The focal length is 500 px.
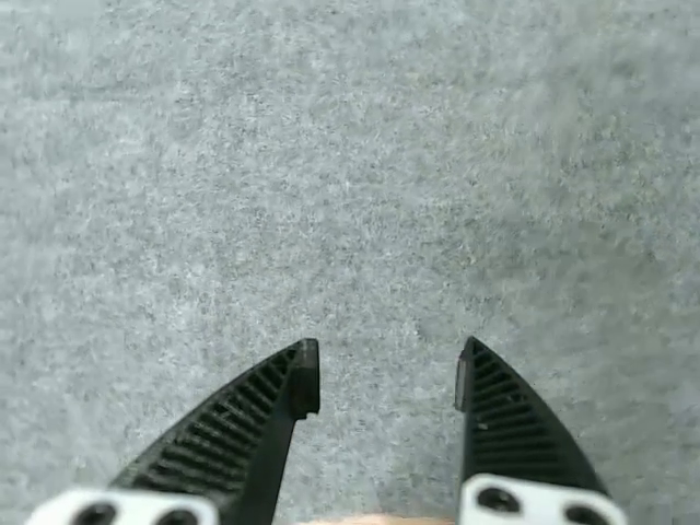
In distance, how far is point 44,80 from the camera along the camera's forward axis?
0.264 meters

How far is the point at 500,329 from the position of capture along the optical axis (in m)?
0.233

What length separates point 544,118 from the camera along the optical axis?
0.781 feet

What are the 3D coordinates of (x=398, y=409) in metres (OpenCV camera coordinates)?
(0.028, 0.071, 0.234)

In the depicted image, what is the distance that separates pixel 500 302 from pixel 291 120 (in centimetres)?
13.5

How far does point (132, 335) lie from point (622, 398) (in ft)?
0.770

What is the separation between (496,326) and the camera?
23.4cm

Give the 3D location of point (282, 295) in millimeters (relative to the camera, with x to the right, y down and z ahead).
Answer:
(-27, 18, 243)

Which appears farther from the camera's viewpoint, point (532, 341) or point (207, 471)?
point (532, 341)

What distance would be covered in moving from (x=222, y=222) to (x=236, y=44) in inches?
3.60

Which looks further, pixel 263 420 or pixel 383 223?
pixel 383 223

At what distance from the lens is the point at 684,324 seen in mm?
227

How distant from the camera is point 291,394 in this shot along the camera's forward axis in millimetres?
116

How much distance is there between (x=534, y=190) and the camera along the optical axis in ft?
0.772

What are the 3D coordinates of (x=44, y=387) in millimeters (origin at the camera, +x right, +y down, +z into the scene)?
(-149, 65, 253)

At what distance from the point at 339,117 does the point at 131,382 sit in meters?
0.167

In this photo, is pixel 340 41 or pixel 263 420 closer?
pixel 263 420

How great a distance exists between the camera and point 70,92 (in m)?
0.262

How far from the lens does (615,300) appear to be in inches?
9.08

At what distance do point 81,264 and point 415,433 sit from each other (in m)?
0.186

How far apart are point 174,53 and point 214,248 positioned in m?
0.104
